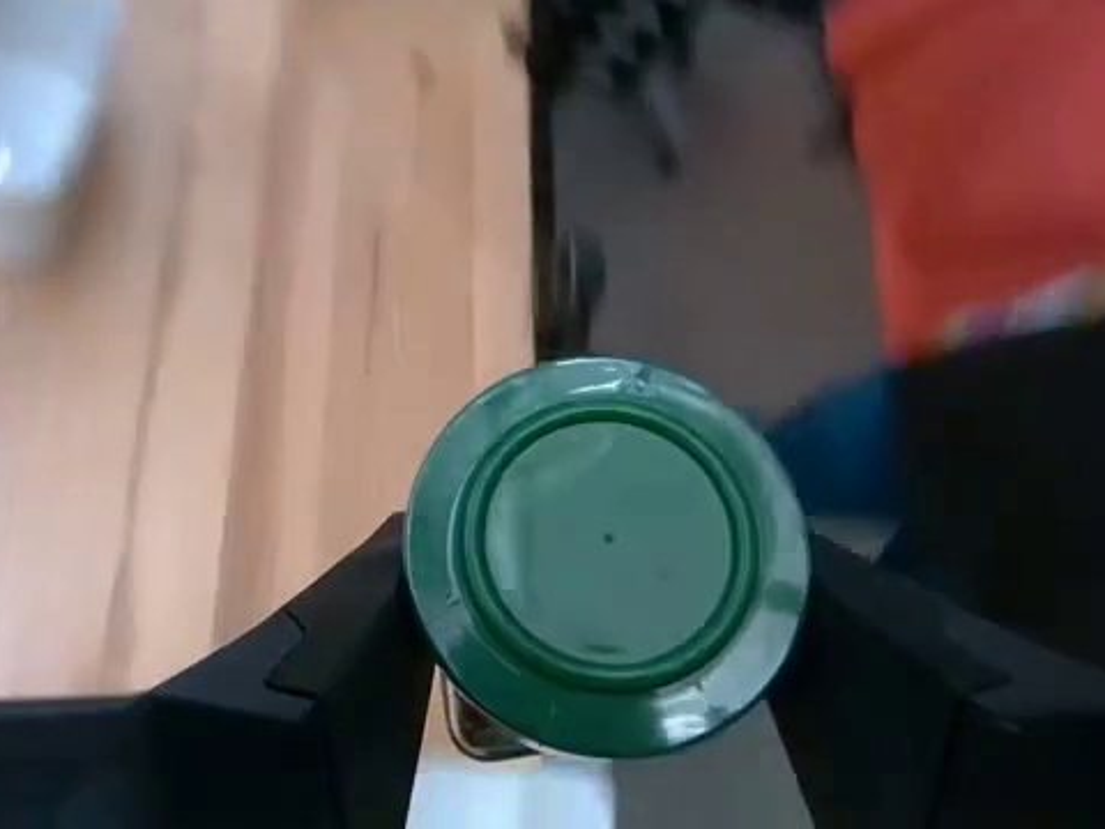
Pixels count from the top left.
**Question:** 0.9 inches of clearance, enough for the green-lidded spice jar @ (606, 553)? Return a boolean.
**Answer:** False

